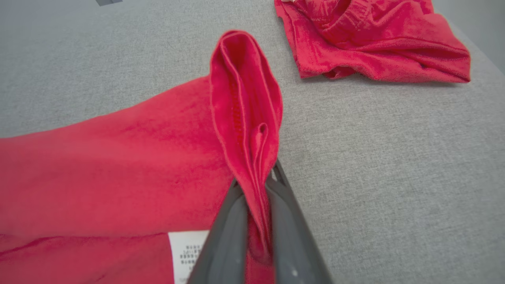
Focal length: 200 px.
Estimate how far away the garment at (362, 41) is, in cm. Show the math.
Actual size ≈ 14.9 cm
Edge pixels: (288, 41), (459, 41)
Size in the image = 459 - 288 = 171 px
Depth = focal length · actual size / size in the image = 200 · 14.9 / 171 = 17.4 cm
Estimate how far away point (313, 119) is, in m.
0.162
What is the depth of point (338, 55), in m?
0.170
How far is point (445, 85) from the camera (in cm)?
17.5
